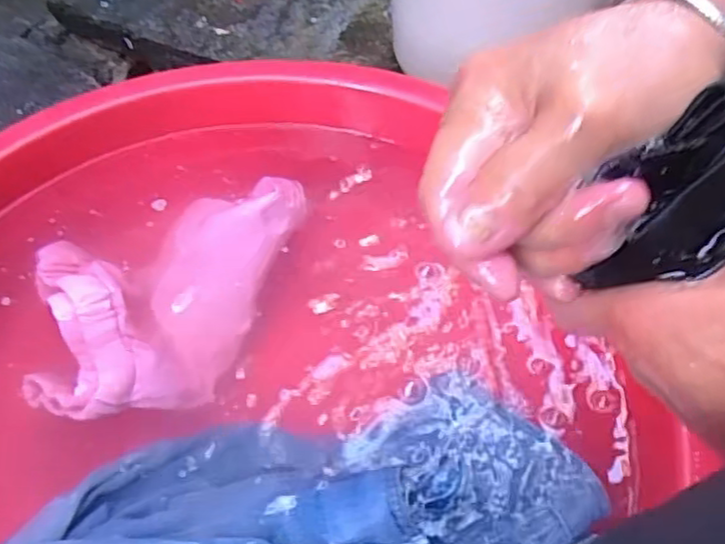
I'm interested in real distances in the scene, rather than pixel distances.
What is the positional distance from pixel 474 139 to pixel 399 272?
36.2 centimetres

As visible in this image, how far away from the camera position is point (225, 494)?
1.627 feet

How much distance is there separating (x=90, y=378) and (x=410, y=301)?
0.886ft

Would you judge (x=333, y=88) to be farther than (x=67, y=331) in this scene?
Yes

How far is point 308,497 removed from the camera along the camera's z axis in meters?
0.477

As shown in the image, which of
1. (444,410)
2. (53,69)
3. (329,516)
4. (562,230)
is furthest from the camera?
(53,69)

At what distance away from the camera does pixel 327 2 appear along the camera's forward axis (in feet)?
3.302

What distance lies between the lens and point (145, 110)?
0.650 meters

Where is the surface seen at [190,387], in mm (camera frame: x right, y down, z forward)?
(-146, 98, 559)

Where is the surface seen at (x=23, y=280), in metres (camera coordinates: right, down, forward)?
(-0.301, 0.008, 0.585)

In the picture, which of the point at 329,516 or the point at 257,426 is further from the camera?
the point at 257,426

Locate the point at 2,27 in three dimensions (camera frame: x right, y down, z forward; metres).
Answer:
(-0.576, -0.392, 1.055)

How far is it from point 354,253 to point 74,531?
311 millimetres

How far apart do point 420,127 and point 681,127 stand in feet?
1.461

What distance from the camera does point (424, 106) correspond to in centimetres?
63.4

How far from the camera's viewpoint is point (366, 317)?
0.561 meters

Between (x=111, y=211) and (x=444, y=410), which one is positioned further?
(x=111, y=211)

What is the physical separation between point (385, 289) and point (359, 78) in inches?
8.62

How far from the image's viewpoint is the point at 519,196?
215mm

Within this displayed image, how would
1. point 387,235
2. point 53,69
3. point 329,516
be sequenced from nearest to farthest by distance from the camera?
point 329,516
point 387,235
point 53,69

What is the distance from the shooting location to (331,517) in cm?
46.4

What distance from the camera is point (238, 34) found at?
3.188ft

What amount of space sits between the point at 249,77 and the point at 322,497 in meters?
0.408
